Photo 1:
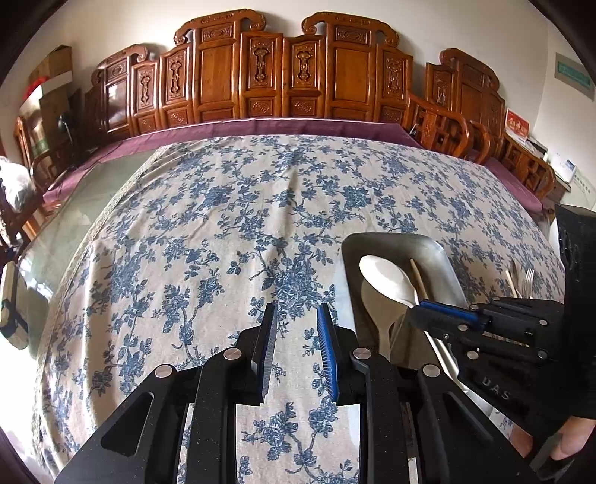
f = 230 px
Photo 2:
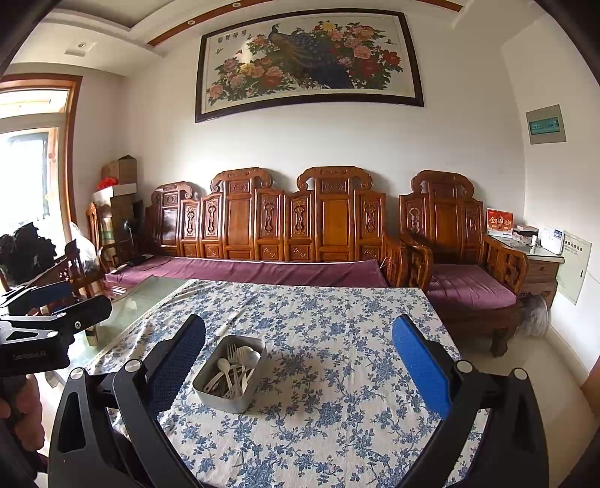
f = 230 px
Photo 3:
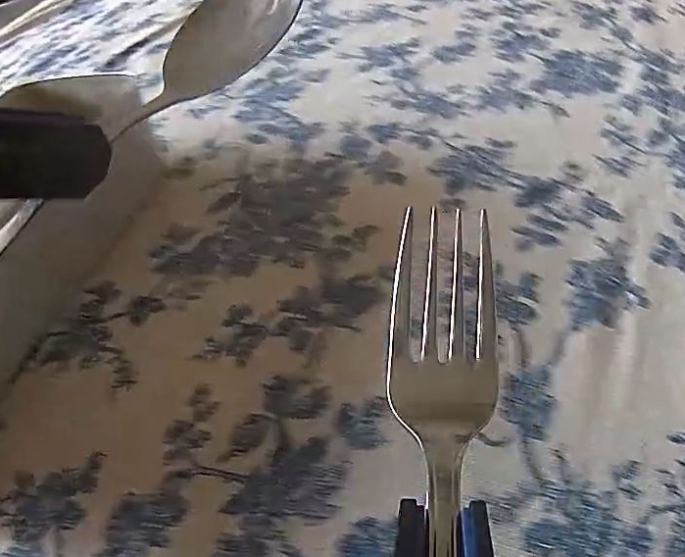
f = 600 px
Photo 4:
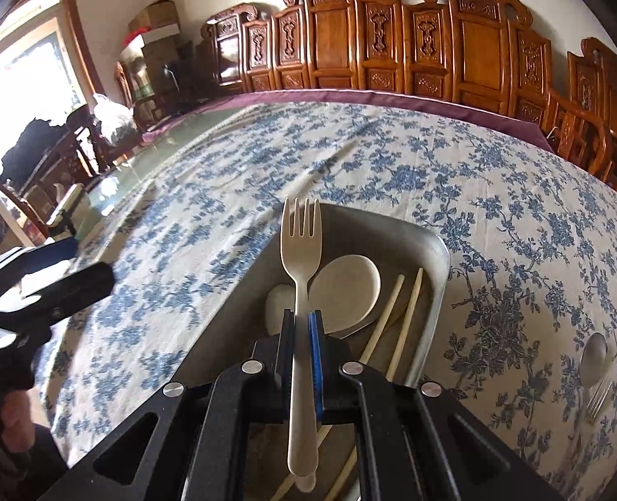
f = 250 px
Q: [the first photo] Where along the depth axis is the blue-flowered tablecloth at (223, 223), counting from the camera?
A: That's 31.0 centimetres.
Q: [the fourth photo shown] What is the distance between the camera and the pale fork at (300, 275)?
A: Maybe 14.4 centimetres.
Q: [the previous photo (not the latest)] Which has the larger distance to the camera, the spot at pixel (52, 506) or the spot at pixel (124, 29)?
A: The spot at pixel (124, 29).
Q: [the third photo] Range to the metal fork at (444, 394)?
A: The metal fork at (444, 394) sits about 13.9 centimetres away.
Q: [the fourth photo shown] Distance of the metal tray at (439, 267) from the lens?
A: Depth: 16.1 centimetres.
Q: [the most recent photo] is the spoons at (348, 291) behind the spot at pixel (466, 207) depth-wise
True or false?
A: False.
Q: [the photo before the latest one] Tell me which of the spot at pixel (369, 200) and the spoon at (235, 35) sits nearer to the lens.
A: The spoon at (235, 35) is in front.
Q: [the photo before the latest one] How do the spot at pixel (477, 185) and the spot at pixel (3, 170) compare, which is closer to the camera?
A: The spot at pixel (3, 170), by the look of it.
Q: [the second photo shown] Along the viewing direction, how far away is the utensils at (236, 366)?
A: It's about 50.6 centimetres away.
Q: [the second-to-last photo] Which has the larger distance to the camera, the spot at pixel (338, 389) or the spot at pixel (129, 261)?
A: The spot at pixel (129, 261) is deeper.
